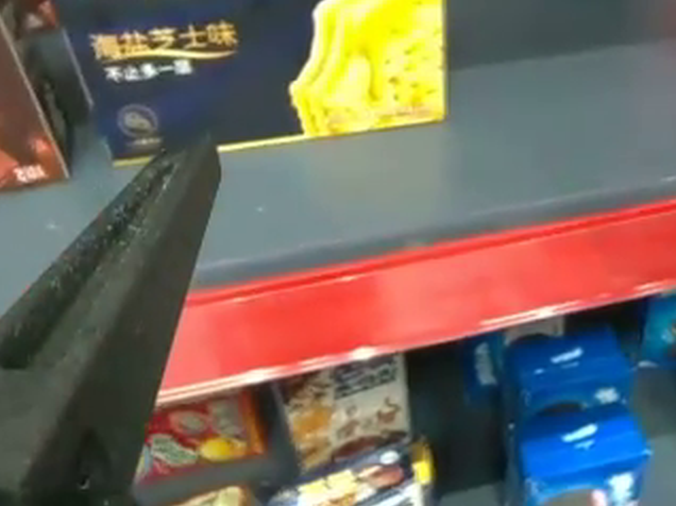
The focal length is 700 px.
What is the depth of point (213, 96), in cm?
31.4
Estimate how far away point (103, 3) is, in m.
0.28
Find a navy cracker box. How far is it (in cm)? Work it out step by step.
Pixel: (275, 22)
Edges: (68, 45), (444, 0)
Size in the image = √((444 − 68)² + (45 − 0)²) = 379 px
Physical size ≈ 15.9 cm
Distance from the camera = focal length × physical size ÷ size in the image = 700 × 15.9 ÷ 379 = 29.4 cm
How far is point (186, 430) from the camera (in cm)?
56.8
